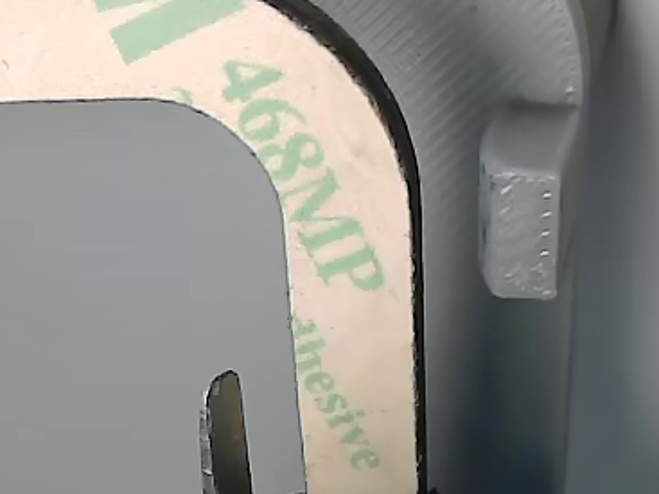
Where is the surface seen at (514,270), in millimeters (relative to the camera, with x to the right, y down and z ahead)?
(17, 2, 117)

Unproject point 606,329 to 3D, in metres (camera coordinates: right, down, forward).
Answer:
(0.044, 0.013, 0.196)

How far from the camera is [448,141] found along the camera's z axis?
13.6 cm

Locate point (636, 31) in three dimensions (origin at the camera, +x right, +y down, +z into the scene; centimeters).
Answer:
(4.4, -3.2, 17.4)

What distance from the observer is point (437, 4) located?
13.0 cm

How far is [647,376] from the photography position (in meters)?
0.197

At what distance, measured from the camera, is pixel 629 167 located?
0.601 feet

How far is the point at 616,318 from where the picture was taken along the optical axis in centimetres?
19.4

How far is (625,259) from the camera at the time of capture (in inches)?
7.46

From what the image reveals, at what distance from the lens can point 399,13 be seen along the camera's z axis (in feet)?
0.433

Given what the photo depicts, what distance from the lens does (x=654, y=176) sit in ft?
0.599

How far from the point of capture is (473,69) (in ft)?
0.434
